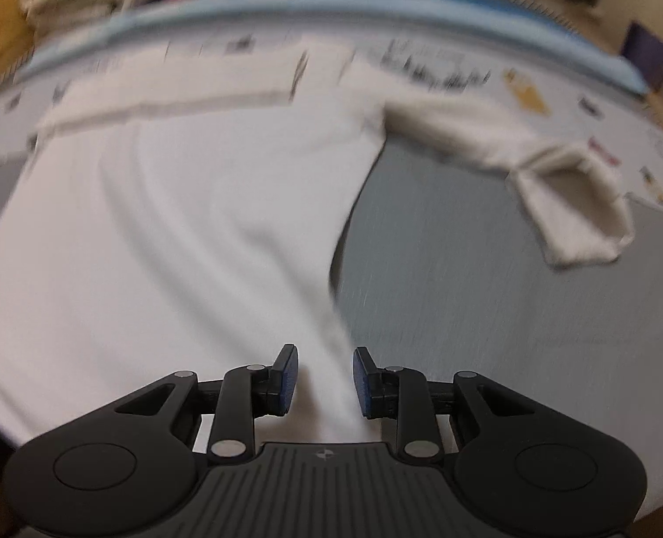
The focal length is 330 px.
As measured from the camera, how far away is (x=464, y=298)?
24.5cm

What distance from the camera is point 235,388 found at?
8.3 cm

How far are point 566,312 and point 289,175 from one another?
282 mm

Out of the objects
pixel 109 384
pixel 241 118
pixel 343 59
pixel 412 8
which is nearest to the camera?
pixel 109 384

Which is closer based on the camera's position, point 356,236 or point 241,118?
point 356,236

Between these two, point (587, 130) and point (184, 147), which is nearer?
point (184, 147)

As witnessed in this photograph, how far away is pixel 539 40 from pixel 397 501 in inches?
33.92

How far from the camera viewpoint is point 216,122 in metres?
0.329

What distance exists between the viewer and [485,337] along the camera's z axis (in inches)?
9.06

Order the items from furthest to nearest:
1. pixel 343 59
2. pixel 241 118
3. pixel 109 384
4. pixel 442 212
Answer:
pixel 343 59
pixel 241 118
pixel 442 212
pixel 109 384

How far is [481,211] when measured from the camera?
0.286 meters

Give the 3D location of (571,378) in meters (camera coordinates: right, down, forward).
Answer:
(0.200, 0.089, 0.207)

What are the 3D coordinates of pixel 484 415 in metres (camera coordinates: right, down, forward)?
(0.036, 0.034, 0.065)

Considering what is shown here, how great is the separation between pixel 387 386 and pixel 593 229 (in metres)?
0.338

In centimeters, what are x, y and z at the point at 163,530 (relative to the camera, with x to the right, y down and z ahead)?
(-2.5, 3.9, 3.2)

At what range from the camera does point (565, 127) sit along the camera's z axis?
0.371m

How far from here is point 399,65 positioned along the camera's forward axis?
41.3cm

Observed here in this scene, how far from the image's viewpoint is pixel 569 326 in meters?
0.231

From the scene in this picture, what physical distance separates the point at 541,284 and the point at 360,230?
0.172 m

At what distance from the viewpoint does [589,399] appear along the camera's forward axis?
0.644 ft

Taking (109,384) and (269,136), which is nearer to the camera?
(109,384)

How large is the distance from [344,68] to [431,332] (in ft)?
1.216

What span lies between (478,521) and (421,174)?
0.306 metres
